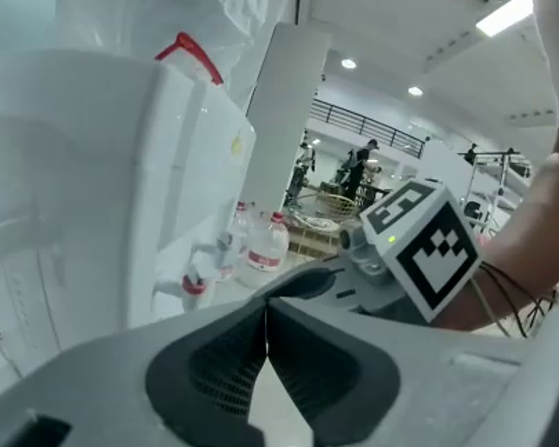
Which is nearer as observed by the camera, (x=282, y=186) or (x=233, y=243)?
(x=233, y=243)

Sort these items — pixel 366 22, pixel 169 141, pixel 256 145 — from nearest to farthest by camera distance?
pixel 169 141, pixel 256 145, pixel 366 22

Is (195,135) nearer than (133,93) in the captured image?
No

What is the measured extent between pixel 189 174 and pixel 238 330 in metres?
0.097

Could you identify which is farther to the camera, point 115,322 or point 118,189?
point 115,322

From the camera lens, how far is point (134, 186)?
8.5 cm

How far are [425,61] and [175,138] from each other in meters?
3.652

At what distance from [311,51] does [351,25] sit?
170.7 cm

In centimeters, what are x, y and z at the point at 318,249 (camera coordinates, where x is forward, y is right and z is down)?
(219.9, 40.8, 27.3)

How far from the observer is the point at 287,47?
1.186m

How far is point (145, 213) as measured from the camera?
9.4 cm

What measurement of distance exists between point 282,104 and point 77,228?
1.476m

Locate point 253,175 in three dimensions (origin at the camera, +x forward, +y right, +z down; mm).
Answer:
(1429, -184, -335)

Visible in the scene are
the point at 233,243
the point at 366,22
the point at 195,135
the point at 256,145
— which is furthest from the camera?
the point at 366,22

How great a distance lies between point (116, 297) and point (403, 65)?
3.717 meters

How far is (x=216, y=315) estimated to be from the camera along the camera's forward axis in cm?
8.9

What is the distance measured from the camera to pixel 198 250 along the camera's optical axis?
1.004 feet

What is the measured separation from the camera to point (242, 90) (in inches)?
49.90

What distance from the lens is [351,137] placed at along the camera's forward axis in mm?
5029

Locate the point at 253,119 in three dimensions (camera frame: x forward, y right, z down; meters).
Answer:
(1.331, -0.179, -0.726)

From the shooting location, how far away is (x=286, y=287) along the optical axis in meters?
0.199

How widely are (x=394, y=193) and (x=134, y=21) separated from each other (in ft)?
0.921

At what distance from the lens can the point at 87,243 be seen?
9.0 centimetres
